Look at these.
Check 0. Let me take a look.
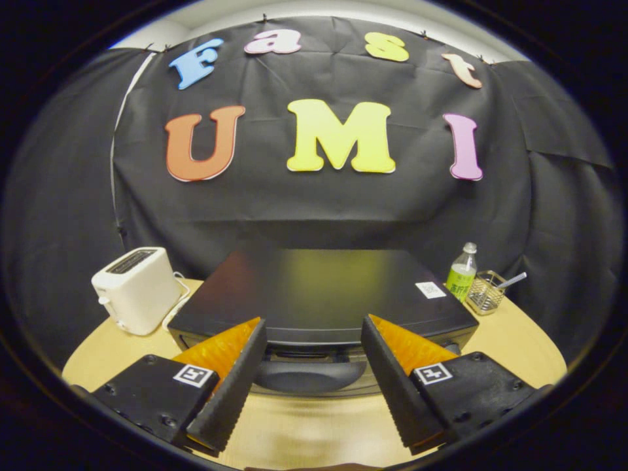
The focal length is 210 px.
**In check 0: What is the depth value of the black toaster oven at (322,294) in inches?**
9.3 inches

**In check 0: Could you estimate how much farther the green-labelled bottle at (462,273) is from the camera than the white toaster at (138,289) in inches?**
3.0 inches

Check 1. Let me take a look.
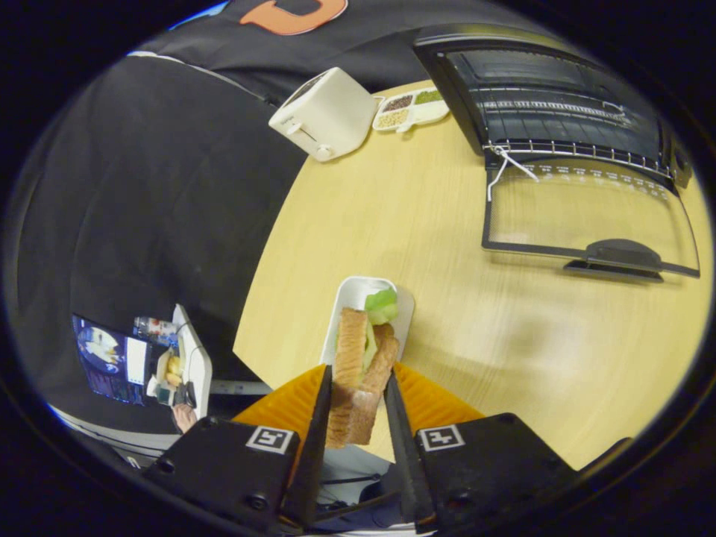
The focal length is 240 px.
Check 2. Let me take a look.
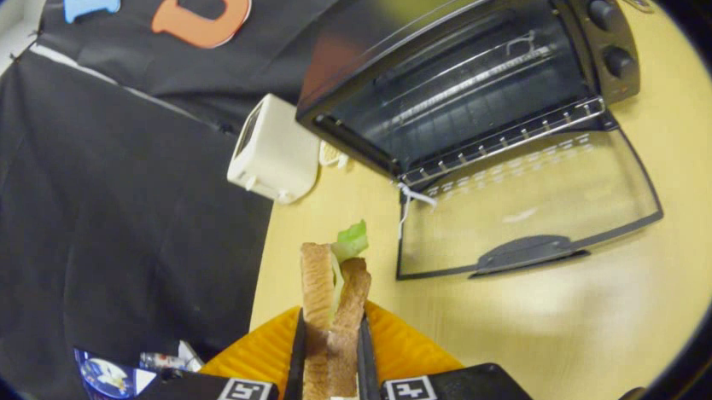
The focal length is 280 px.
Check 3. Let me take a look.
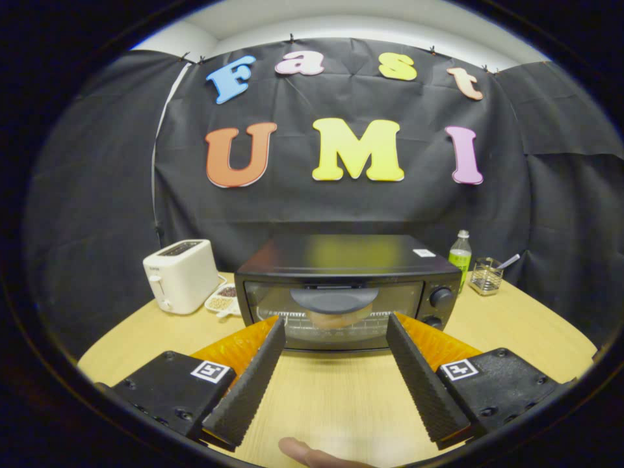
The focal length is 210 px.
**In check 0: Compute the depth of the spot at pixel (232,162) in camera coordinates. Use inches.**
25.4 inches

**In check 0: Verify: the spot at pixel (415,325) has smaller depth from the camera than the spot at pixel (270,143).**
yes

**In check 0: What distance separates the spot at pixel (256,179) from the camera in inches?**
26.0 inches

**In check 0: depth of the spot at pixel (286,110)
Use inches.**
24.7 inches

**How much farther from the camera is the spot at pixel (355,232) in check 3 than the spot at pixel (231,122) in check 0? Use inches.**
7.9 inches

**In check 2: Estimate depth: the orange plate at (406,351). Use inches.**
3.7 inches

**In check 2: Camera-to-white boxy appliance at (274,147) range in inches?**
18.9 inches

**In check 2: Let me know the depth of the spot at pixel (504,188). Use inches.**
11.6 inches

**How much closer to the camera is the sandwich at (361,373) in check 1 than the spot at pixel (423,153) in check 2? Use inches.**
9.0 inches

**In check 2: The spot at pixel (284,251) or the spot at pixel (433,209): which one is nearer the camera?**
the spot at pixel (433,209)

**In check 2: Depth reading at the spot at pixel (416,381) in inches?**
2.6 inches

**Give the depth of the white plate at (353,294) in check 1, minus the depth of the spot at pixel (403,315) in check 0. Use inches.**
3.2 inches

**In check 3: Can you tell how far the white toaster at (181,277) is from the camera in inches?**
17.1 inches

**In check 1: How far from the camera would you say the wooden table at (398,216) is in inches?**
12.7 inches

